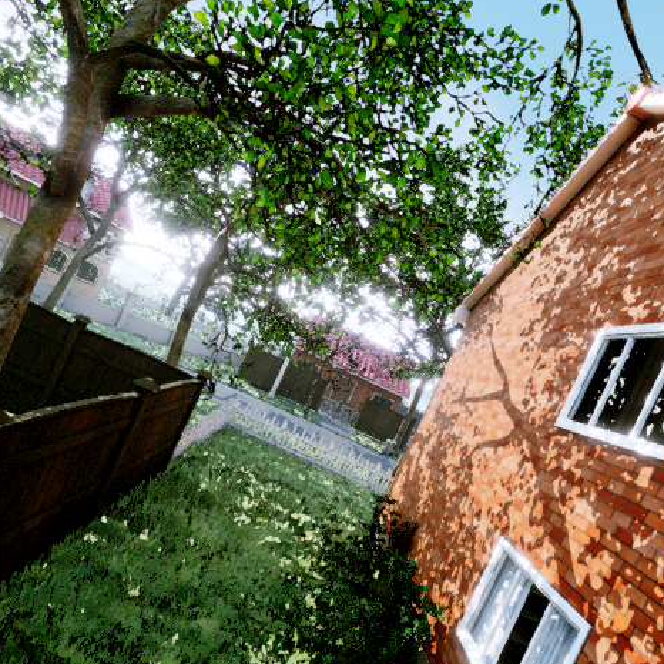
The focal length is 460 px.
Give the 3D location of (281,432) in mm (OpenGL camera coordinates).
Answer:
(-1895, -3949, -17357)

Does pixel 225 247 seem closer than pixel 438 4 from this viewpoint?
No

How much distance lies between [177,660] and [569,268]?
7.96 meters

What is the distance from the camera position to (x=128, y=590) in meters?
5.89

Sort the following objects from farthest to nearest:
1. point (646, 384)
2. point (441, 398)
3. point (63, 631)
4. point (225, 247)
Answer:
point (225, 247)
point (441, 398)
point (646, 384)
point (63, 631)

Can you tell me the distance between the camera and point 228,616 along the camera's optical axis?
6062 mm

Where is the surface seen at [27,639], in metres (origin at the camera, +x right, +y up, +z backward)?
(-3.09, -3.15, -4.55)

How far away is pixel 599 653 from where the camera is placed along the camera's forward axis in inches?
135

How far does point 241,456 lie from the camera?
13860mm

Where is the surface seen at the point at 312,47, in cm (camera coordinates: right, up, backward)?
(-13, 220, -385)

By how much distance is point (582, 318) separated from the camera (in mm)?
6405

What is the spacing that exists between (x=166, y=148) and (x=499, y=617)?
1646 cm

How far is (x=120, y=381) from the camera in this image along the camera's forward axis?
10323 mm

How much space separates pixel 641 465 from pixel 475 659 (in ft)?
9.88

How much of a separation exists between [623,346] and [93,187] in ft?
131

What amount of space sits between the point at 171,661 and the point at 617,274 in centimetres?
733

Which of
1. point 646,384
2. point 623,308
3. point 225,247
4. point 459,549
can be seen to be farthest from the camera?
point 225,247

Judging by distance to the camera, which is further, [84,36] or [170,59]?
[84,36]

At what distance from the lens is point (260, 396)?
29018mm

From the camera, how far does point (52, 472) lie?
5.28 metres

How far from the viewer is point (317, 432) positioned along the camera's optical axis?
25.7 meters

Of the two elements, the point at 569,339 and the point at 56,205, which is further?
the point at 56,205

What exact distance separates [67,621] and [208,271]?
13095mm
